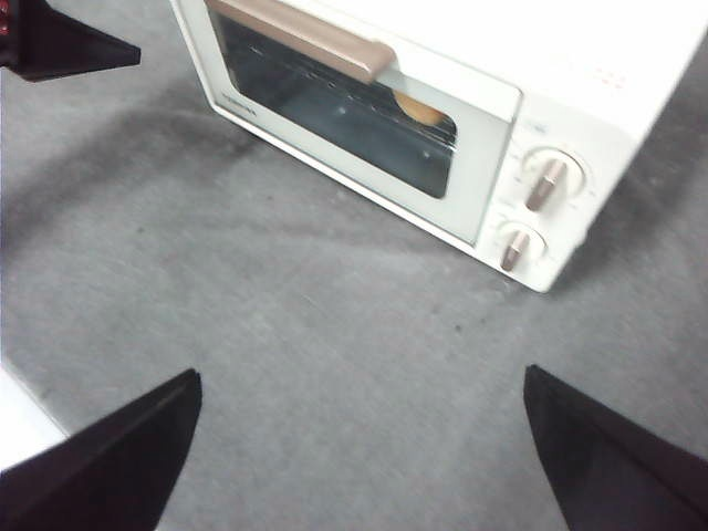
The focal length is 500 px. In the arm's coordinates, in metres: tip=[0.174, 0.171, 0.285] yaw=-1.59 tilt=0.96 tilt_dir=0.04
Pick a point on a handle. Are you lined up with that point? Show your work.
Handle: pixel (360, 58)
Going straight down, the gripper lands at: (389, 521)
Gap right in the image ≈ -0.008 m
Gap up in the image ≈ 0.216 m
Image right, in the arm's axes = (cos(yaw), sin(yaw)) = (cos(-1.59), sin(-1.59)) = (-0.019, -1.000)
Image up, in the arm's axes = (-sin(yaw), cos(yaw)) = (1.000, -0.019)
Move = gap right × image right + gap up × image up = -0.008 × (-0.019, -1.000) + 0.216 × (1.000, -0.019) = (0.216, 0.004) m
Goal = tip + move = (0.174, 0.171) + (0.216, 0.004) = (0.390, 0.175) m
Distance to move = √(0.216² + 0.004²) = 0.216 m
Lined up (within 0.02 m)? 0.216 ≥ 0.02, so no
